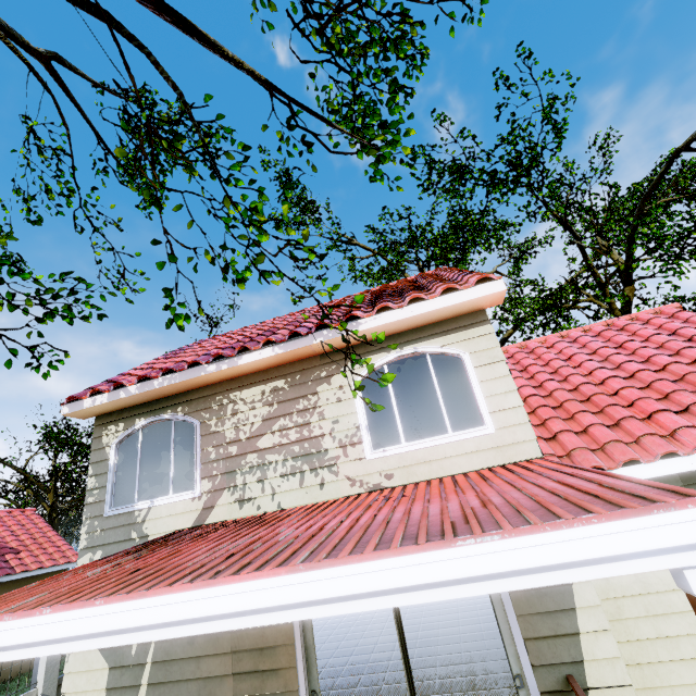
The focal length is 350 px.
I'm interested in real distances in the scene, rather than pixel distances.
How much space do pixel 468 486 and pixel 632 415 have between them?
12.7 ft

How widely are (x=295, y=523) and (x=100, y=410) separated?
17.5 feet

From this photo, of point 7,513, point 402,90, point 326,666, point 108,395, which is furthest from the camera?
point 7,513

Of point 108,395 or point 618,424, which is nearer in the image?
point 618,424

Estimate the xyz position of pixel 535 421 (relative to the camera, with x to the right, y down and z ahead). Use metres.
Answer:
(3.54, 1.38, 6.56)

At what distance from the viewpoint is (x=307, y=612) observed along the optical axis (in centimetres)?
227

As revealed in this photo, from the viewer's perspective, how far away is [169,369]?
685cm

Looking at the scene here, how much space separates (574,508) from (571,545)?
397mm

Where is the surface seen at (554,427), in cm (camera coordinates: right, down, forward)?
(364, 141, 614)

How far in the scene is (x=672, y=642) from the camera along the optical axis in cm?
471

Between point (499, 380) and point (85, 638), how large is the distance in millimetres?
5446

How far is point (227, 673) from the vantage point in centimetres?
496

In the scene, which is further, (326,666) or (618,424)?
(326,666)

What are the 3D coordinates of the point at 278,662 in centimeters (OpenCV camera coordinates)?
(-96, 439, 486)

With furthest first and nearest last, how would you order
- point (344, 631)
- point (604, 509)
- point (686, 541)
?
point (344, 631) > point (604, 509) > point (686, 541)

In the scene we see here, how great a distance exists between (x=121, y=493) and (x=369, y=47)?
857cm

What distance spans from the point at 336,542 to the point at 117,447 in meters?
6.13

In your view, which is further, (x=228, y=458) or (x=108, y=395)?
(x=108, y=395)

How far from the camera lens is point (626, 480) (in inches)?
105

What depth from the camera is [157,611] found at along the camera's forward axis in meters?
2.42

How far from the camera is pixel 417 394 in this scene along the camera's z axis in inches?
227

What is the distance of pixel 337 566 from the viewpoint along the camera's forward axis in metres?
2.23

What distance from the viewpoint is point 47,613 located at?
103 inches
